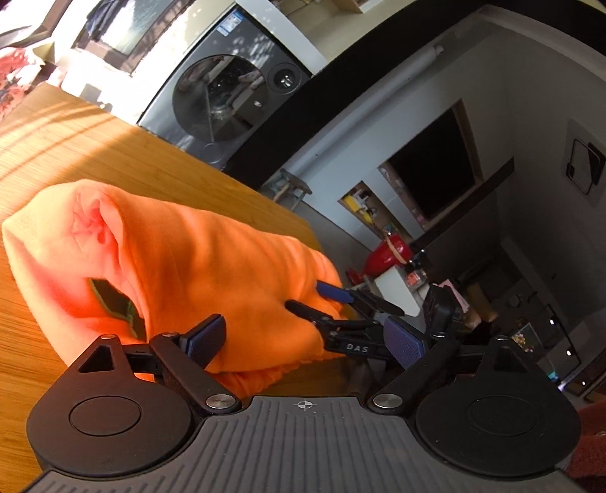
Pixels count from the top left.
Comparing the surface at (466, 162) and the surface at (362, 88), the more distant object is the surface at (466, 162).
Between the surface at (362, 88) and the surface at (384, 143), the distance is 0.81 m.
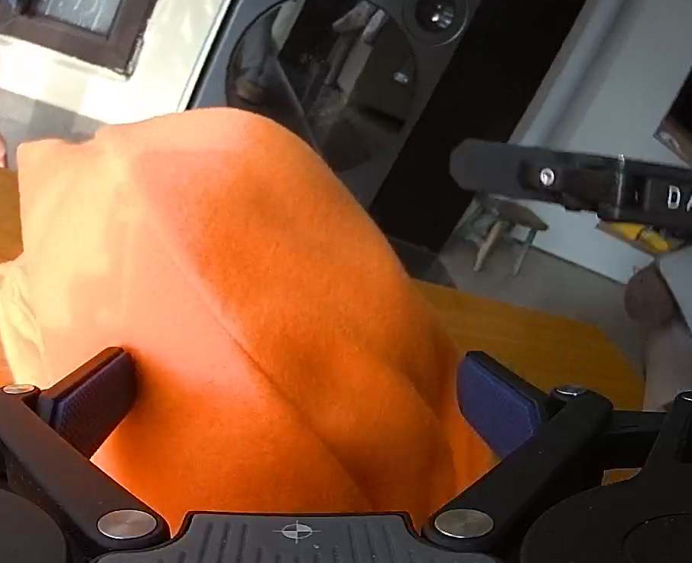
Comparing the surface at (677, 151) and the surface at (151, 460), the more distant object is the surface at (677, 151).
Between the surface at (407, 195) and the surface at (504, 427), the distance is 1.80 m.
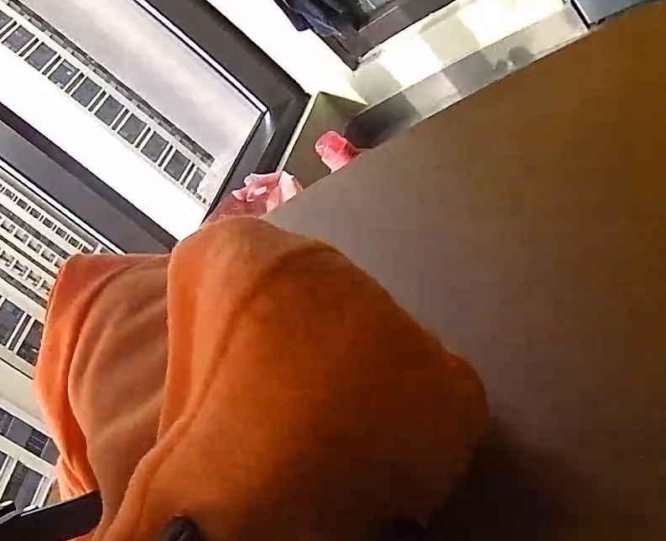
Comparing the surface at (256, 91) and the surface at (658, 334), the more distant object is the surface at (256, 91).
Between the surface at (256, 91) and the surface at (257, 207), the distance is 0.86 m.
